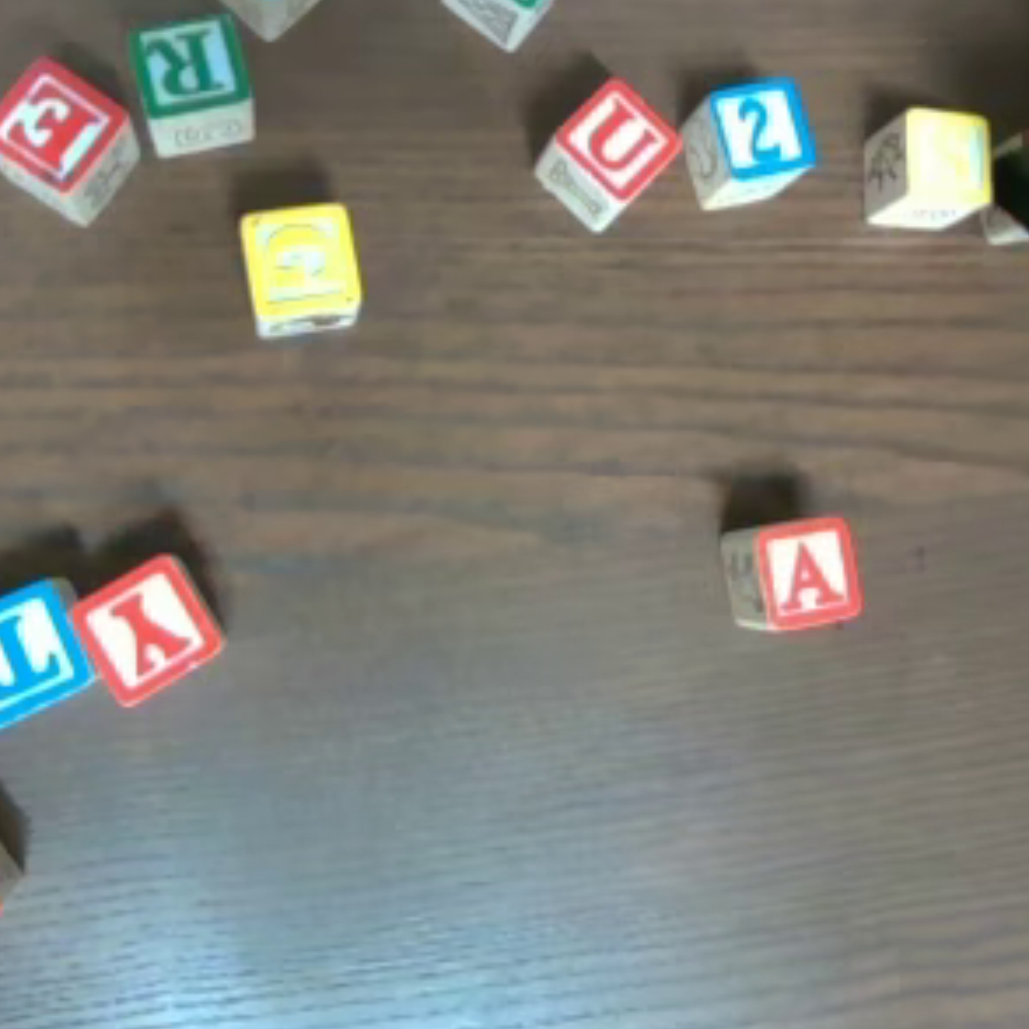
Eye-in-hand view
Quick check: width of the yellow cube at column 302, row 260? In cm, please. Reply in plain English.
2.9 cm, roughly.

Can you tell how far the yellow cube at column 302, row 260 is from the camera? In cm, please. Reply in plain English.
Estimated at 32.1 cm.

